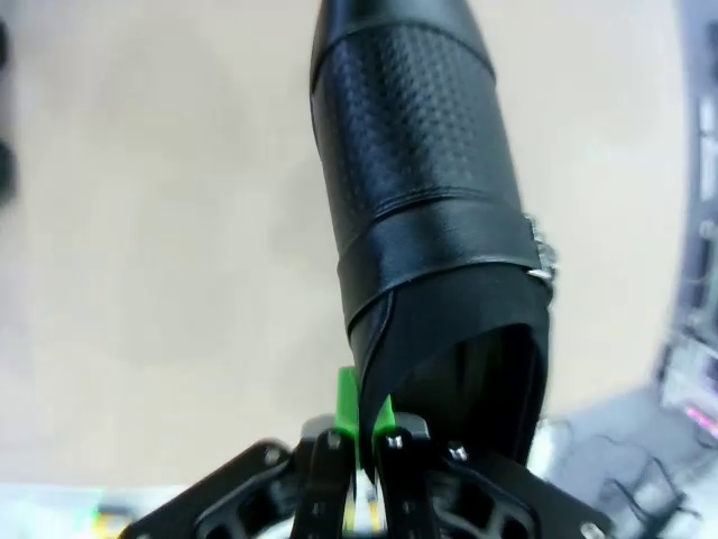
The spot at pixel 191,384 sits 13.4 inches from the camera.
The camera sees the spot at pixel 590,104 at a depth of 12.3 inches.
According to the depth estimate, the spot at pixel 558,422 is 25.1 inches from the camera.
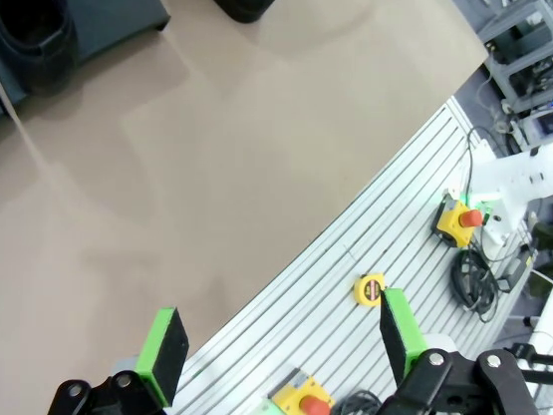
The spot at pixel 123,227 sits 15.5 inches from the camera.
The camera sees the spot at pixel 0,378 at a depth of 12.0 inches.
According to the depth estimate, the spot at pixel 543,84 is 79.0 inches from the camera.
